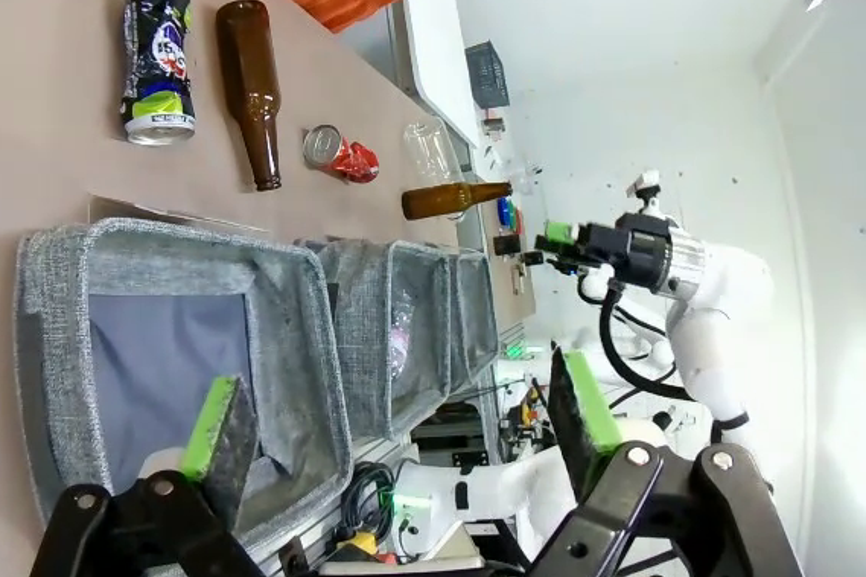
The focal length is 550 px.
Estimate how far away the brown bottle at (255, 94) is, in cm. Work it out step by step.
Real size: about 5.2 cm
Endpoints: (227, 99), (278, 91)
Size in pixels = sqrt((278 - 227)^2 + (99 - 91)^2) = 52 px
Distance = focal length * real size / size in pixels = 550 * 5.2 / 52 = 55.0 cm
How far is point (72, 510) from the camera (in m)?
0.081
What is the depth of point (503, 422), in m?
2.140
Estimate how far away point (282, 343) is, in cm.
52.3
